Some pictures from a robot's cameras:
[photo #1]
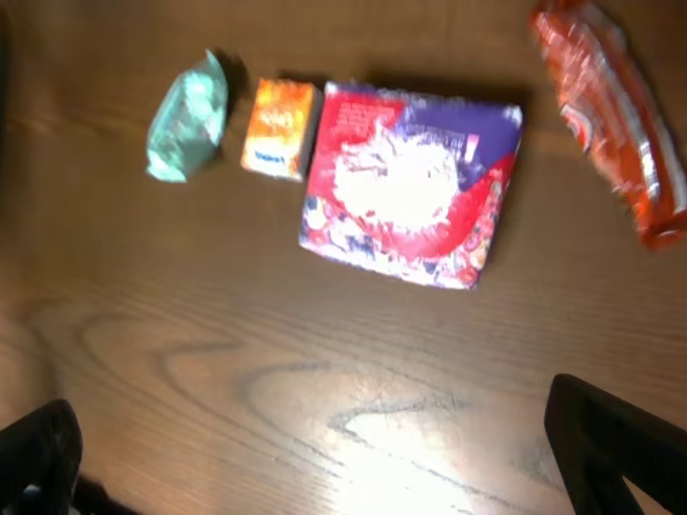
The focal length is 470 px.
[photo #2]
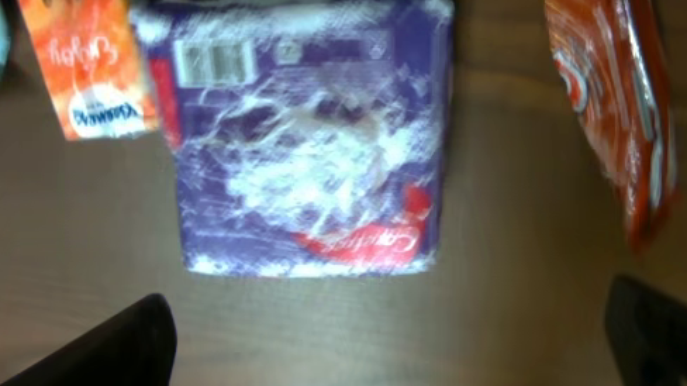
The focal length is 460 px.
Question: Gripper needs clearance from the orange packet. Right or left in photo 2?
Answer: right

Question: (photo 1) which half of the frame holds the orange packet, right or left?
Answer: right

